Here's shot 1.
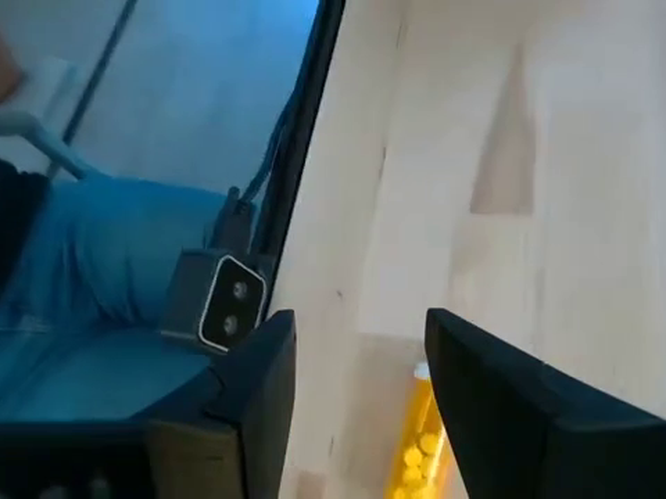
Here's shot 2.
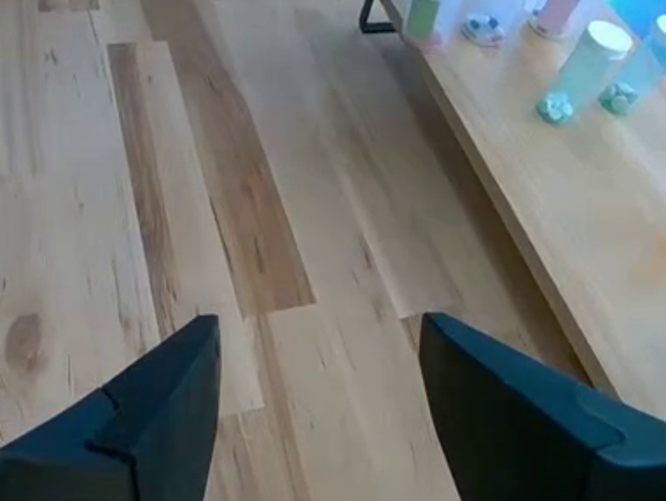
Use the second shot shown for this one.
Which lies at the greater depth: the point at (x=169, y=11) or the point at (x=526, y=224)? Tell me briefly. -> Farther: the point at (x=169, y=11)
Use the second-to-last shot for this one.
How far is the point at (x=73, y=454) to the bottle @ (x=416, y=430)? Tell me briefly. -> About 18.6cm apart.
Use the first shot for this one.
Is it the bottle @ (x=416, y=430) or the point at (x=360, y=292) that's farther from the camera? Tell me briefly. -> Farther: the point at (x=360, y=292)
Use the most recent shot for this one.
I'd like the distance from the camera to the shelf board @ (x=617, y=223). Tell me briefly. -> Roughly 34.8cm.
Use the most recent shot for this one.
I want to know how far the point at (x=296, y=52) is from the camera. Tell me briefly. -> I'd say 43.5cm.
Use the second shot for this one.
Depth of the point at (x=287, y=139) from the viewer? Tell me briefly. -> Around 38.4cm.
